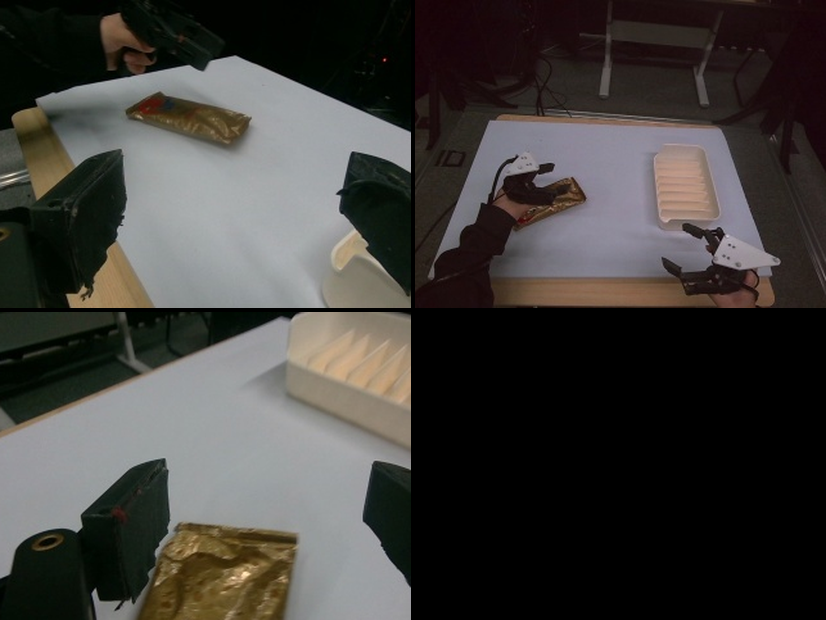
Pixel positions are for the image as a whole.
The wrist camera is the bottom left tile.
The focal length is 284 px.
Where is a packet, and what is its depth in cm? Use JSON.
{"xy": [226, 580], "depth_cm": 17.8}
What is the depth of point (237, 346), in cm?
49.5
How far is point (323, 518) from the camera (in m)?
0.246
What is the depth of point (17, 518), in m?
0.229
